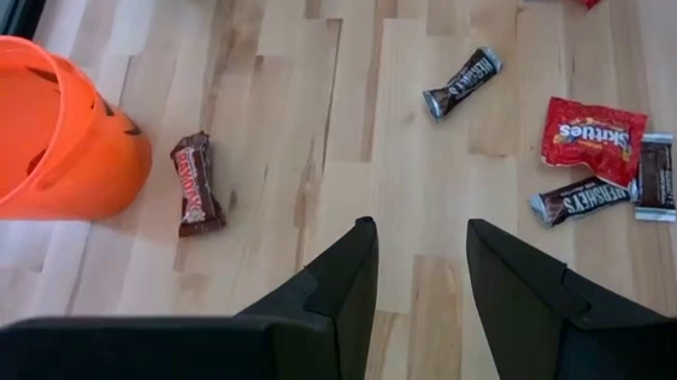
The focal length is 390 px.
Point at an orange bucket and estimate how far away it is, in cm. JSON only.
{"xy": [75, 162], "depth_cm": 28.5}
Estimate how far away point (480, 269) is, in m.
0.093
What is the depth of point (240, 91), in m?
0.396
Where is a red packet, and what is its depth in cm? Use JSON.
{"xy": [594, 132], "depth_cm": 33.2}
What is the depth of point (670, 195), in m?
0.320
